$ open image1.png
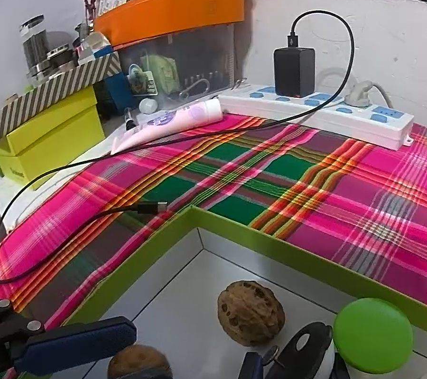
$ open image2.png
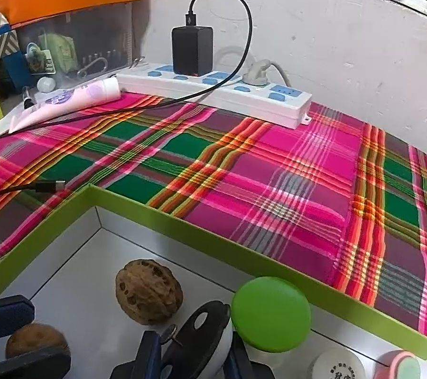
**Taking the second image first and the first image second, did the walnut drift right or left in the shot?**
right

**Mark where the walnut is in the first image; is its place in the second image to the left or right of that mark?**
left

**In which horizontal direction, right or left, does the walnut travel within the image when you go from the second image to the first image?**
right

